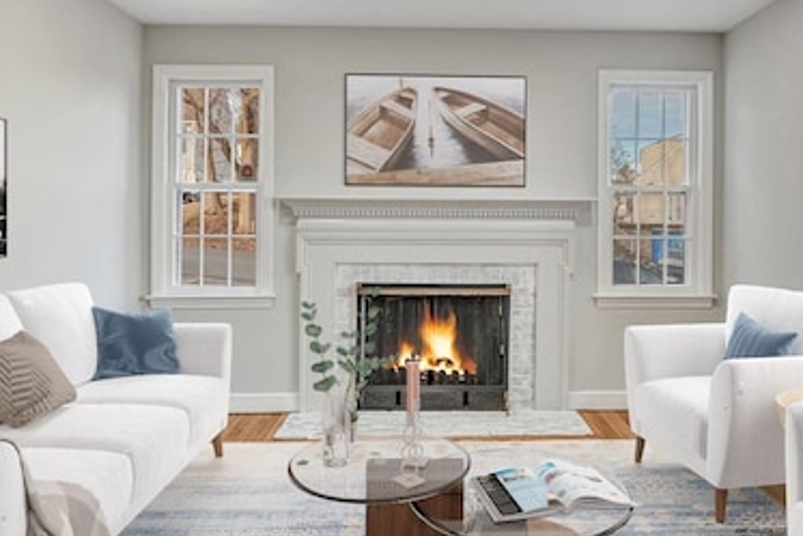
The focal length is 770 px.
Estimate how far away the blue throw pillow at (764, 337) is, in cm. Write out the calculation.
Edges: (728, 337), (797, 337)
True span ≈ 31.5 cm
Span in the image = 797 − 728 = 69 px
Distance from the camera = focal length × true span / span in the image = 770 × 31.5 / 69 = 351.5 cm
